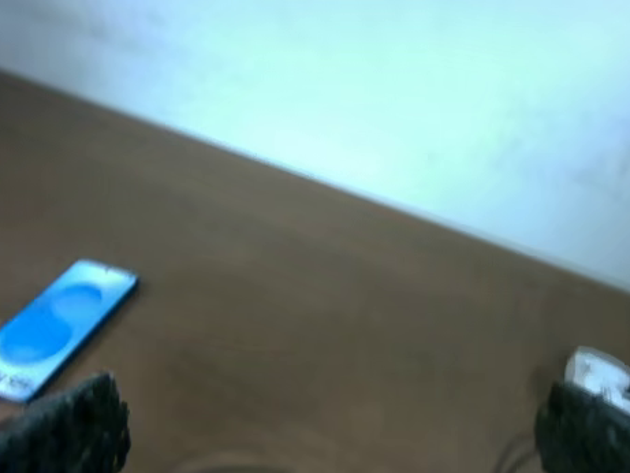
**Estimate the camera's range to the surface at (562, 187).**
22.3 inches

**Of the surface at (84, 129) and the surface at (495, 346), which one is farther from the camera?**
the surface at (84, 129)

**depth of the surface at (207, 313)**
18.3 inches

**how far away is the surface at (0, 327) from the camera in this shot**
16.5 inches

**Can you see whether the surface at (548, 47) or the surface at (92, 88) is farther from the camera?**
the surface at (92, 88)

